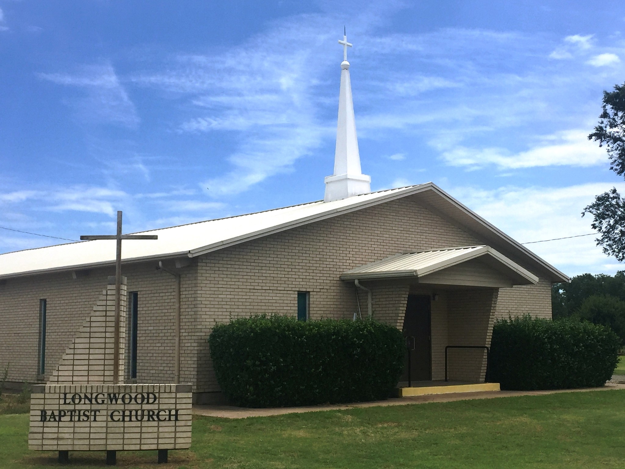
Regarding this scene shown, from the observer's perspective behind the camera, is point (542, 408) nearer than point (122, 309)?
No

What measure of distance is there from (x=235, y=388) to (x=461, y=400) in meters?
4.93

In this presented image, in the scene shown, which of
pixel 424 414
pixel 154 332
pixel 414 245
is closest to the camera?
pixel 424 414

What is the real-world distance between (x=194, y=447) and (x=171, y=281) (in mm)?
6799

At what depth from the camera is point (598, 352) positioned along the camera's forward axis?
2130cm

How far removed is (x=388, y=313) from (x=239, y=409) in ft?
14.9

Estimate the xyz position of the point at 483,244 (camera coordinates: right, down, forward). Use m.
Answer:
(5.03, 0.29, 23.22)

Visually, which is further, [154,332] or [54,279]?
[54,279]

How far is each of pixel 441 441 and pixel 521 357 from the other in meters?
8.97

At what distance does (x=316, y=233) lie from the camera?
18828 millimetres

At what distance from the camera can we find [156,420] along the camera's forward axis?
9.88 meters

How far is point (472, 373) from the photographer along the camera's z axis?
66.8 ft

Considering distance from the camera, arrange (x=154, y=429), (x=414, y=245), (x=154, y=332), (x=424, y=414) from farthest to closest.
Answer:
1. (x=414, y=245)
2. (x=154, y=332)
3. (x=424, y=414)
4. (x=154, y=429)

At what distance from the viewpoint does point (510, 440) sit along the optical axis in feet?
39.8

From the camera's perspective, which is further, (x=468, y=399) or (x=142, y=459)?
(x=468, y=399)

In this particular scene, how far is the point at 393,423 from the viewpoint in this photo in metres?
13.5

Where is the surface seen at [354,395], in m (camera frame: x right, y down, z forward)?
(0.87, 3.36, 16.47)

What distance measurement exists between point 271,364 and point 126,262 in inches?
180

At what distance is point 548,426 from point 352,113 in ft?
48.4

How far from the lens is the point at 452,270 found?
1848 centimetres

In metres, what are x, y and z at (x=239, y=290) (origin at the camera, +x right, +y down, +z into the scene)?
(-1.60, 1.23, 17.19)

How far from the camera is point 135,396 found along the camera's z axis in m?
9.87

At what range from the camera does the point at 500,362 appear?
20.6 metres
